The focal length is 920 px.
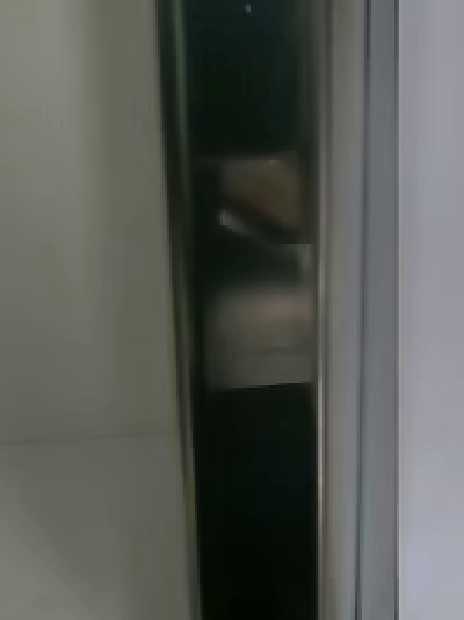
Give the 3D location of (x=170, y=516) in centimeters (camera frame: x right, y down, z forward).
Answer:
(-0.7, 2.5, 11.1)

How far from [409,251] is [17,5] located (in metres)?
0.047

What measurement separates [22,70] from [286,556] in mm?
53

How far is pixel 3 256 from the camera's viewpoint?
0.099 meters

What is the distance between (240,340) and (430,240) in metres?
0.033

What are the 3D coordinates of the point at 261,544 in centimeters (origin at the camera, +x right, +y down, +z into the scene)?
(0.3, 2.0, 7.8)

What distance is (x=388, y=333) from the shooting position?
0.327 feet

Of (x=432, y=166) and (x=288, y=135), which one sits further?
(x=432, y=166)

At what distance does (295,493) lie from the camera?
7.6 cm

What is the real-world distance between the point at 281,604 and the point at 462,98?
2.03 inches

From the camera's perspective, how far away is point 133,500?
110 millimetres

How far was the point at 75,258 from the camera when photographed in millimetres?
99

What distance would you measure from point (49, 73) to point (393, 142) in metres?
0.035

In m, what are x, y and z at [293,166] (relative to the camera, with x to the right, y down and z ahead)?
(0.005, -0.011, 0.068)

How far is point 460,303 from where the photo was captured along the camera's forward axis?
3.88 inches

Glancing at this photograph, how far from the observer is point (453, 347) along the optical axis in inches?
3.96

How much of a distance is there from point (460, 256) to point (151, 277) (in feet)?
0.109

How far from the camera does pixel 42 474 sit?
0.359 feet

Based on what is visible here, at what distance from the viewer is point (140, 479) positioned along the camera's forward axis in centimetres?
10.9
